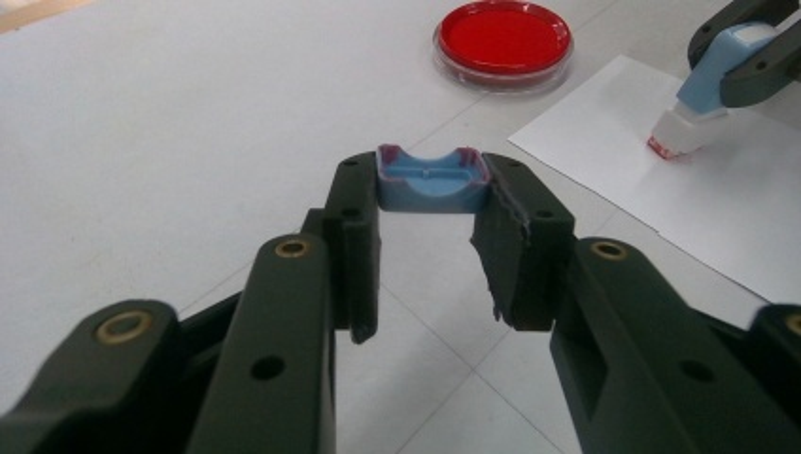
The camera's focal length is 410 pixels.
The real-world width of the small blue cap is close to 0.011 m.
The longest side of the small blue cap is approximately 0.023 m.
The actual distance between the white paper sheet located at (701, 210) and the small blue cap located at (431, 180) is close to 0.152 m.
